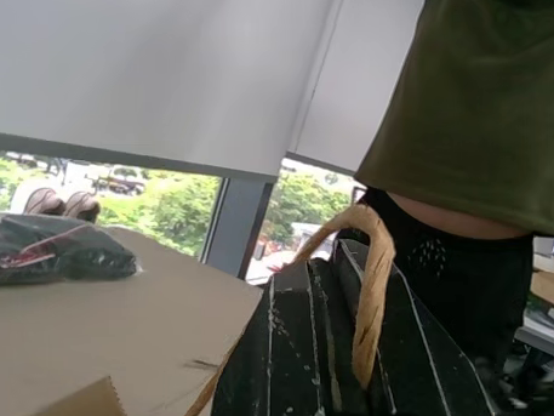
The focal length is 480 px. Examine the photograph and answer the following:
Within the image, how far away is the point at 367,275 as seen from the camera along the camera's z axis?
6.9 cm

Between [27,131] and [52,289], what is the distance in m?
0.359

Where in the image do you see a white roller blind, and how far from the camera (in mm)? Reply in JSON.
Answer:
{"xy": [112, 45], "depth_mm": 852}

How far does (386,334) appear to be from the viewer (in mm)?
64

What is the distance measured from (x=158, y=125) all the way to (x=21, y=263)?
0.568 meters

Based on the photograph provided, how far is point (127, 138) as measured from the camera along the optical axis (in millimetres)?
960

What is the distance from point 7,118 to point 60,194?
1.062 ft

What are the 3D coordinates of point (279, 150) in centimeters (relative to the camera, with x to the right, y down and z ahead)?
(0.9, -17.1, 146.5)

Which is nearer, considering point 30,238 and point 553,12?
point 30,238

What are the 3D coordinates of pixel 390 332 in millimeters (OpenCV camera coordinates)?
(15, 17, 64)

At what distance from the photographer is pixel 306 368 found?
0.196 ft

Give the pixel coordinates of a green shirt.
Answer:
[513,80]

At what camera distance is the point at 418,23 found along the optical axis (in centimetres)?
86.0

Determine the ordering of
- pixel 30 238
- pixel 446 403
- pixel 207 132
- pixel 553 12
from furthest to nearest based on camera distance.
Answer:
pixel 207 132
pixel 553 12
pixel 30 238
pixel 446 403

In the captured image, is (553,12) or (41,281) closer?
(41,281)

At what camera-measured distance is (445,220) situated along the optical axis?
2.701 ft

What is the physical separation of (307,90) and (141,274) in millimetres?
949

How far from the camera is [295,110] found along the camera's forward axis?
1446 millimetres

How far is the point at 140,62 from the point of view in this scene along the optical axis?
35.92 inches
